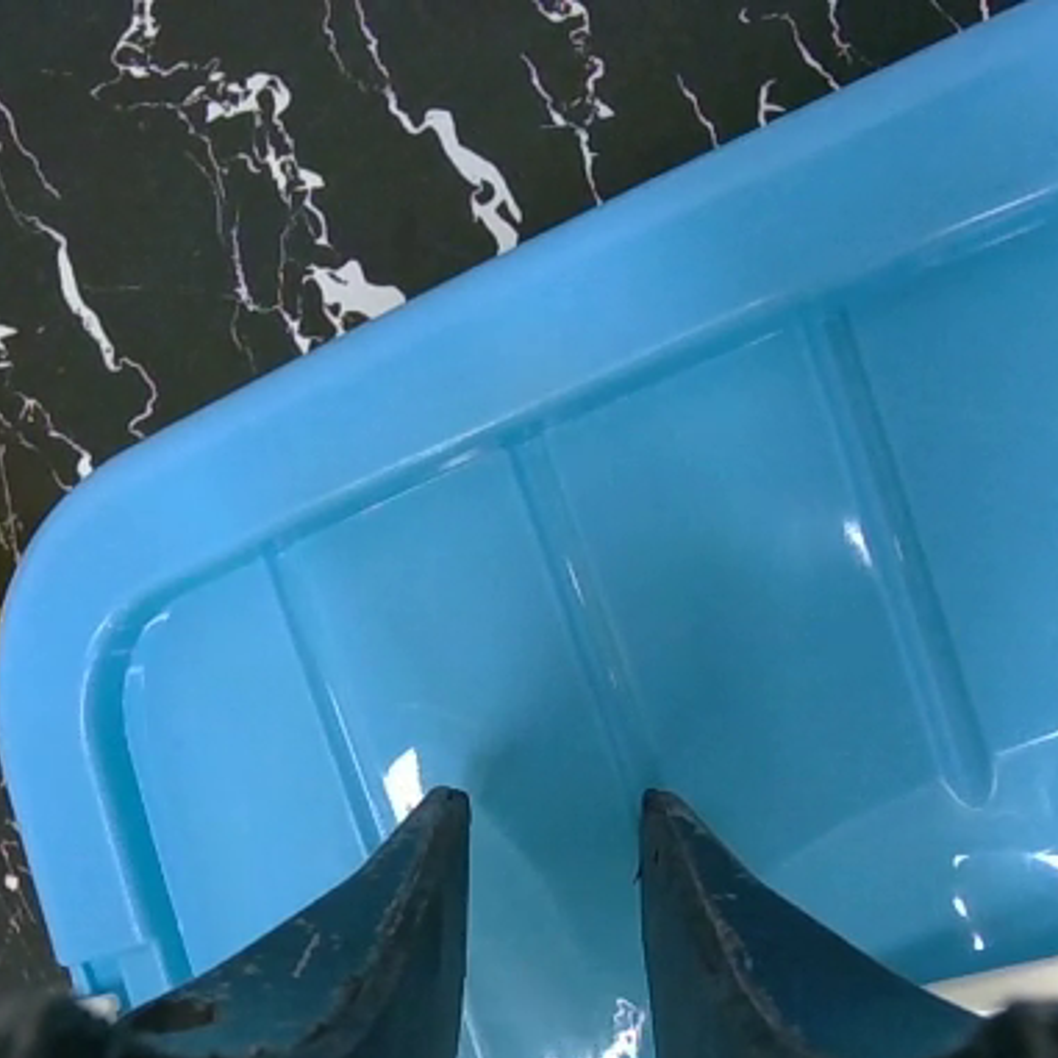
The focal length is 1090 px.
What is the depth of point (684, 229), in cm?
13.1
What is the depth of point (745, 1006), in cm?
7.6
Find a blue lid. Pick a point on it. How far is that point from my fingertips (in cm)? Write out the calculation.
Where the fingertips would meet: at (559, 820), depth ≈ 14.9 cm
Blue lid: at (934, 487), depth ≈ 13.0 cm
Ahead = object depth - fingertip depth = 13.0 - 14.9 = -1.9 cm
Right of the fingertips ≈ 4.5 cm
Down from the fingertips ≈ -4.2 cm
Straight-line distance = sqrt(ahead^2 + right^2 + down^2) = sqrt((-1.9)^2 + 4.5^2 + (-4.2)^2) = 6.4 cm
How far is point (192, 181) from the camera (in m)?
0.358
